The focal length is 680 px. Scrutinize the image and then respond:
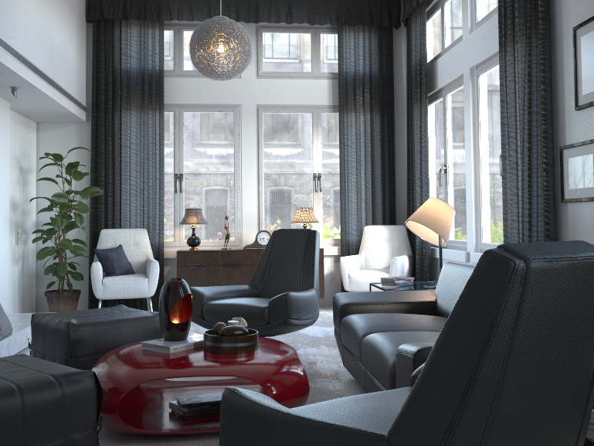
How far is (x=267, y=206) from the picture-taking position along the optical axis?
7.09 m

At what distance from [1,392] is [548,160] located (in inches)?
123

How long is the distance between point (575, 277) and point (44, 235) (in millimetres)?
5692

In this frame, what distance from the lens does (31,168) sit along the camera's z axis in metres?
6.67

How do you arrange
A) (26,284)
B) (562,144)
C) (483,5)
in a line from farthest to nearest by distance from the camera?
(26,284)
(483,5)
(562,144)

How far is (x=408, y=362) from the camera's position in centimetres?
241

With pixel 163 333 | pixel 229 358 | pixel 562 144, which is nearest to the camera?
pixel 229 358

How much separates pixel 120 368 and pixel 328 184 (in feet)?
14.9

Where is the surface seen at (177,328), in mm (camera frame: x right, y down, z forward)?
(-536, 470, 3108)

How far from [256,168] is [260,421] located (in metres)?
5.55

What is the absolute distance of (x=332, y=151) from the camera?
23.5 feet

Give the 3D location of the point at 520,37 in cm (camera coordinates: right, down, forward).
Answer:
(140, -117, 423)

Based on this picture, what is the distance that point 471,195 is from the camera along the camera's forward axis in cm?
544

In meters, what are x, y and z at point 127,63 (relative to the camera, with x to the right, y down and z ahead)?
(-1.69, -1.59, 6.81)

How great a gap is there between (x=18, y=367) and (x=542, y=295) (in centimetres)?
186

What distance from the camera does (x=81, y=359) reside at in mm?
3557

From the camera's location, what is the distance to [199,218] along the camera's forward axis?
6.56 meters

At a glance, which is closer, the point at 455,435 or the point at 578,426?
the point at 455,435

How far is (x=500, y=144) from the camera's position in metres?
4.98

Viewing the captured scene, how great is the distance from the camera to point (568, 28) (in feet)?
12.5

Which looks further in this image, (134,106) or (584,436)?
(134,106)

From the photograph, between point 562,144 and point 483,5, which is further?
point 483,5

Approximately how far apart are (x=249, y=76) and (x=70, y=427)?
5246mm
